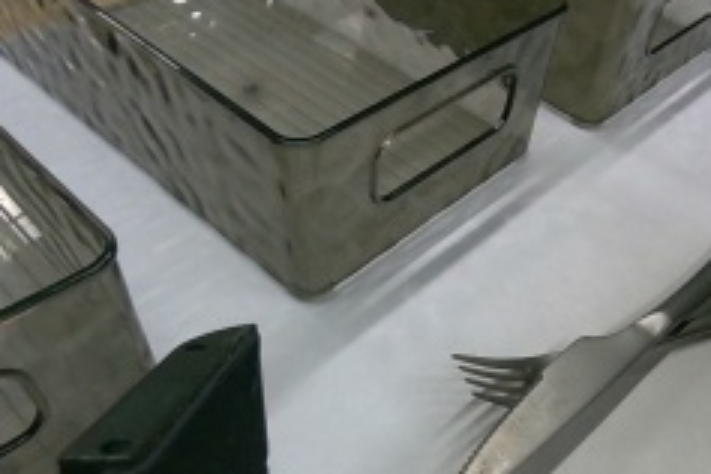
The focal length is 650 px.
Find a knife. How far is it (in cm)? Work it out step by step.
Location: (595, 361)
Opposite edges: (573, 346), (608, 387)
Span in pixels = √((608 - 573)² + (387 - 346)²) = 54 px
Physical span ≈ 1.9 cm
Depth = focal length · physical span / span in pixels = 650 · 1.9 / 54 = 22.9 cm
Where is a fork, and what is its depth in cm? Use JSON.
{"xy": [502, 379], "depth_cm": 23.5}
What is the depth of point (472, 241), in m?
0.284
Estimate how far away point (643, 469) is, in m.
0.222
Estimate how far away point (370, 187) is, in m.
0.234
